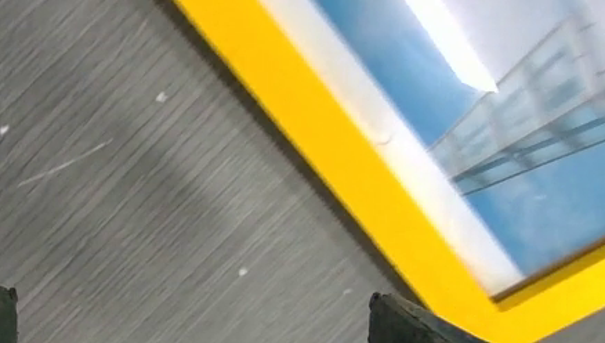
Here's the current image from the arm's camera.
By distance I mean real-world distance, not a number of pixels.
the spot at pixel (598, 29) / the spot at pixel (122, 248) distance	17.8 centimetres
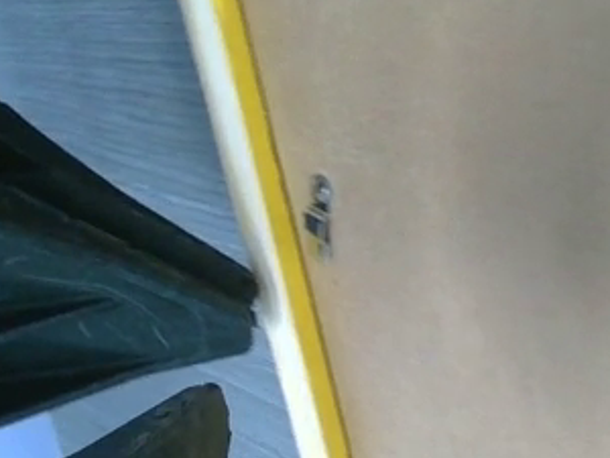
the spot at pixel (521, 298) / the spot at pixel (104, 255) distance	9.6 centimetres
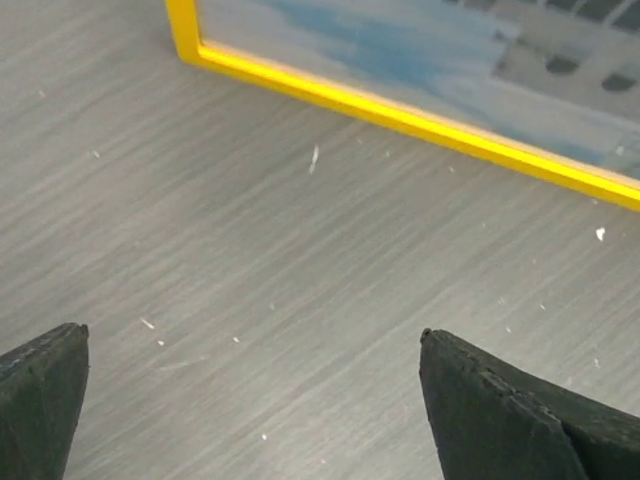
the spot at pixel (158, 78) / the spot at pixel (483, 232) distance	29.7 centimetres
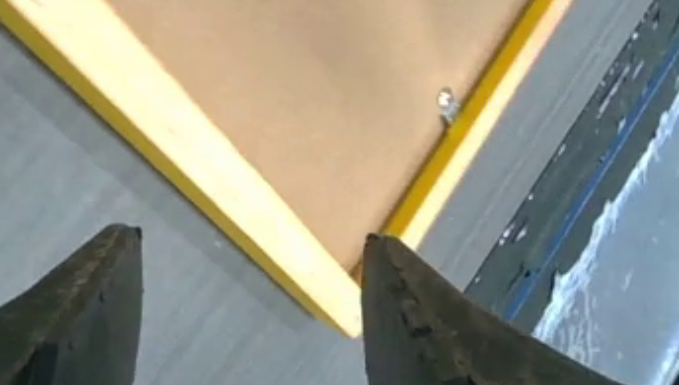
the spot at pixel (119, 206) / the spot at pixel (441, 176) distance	13.6 centimetres
